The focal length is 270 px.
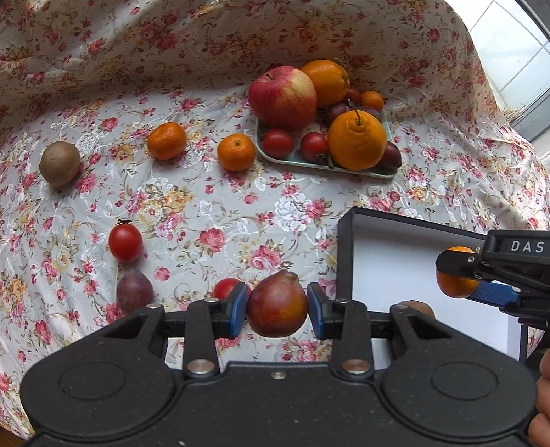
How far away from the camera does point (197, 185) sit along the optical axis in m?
0.265

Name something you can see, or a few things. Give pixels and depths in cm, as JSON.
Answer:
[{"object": "floral tablecloth", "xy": [213, 208], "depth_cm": 25.9}, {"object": "dark red pointed plum", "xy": [277, 304], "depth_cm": 11.8}]

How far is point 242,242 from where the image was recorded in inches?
9.91

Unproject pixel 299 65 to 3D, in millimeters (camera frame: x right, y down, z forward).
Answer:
(32, -217, 316)

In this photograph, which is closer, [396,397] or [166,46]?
[396,397]

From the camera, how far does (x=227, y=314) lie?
0.333ft

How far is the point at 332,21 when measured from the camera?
0.255 meters

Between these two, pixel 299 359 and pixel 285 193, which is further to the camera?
pixel 285 193

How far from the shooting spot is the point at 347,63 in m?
0.311

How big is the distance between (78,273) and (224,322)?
0.688 ft

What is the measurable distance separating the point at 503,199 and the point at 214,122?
0.472m

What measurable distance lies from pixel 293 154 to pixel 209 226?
0.128 meters

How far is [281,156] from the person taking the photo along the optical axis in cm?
28.2

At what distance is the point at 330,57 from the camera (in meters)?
0.304

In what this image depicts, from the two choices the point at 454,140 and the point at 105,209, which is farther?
the point at 454,140

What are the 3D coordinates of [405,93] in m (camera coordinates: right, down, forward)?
(0.203, -0.205, 0.343)

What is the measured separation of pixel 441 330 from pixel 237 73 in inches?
14.57

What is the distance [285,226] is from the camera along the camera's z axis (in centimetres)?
26.6
